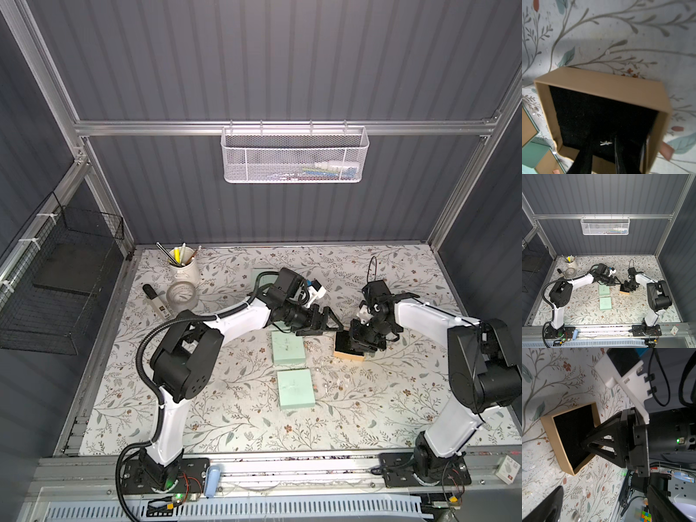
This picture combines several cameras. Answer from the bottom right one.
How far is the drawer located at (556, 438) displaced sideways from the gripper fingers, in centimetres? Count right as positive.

-6

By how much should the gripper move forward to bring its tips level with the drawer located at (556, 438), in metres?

0.05

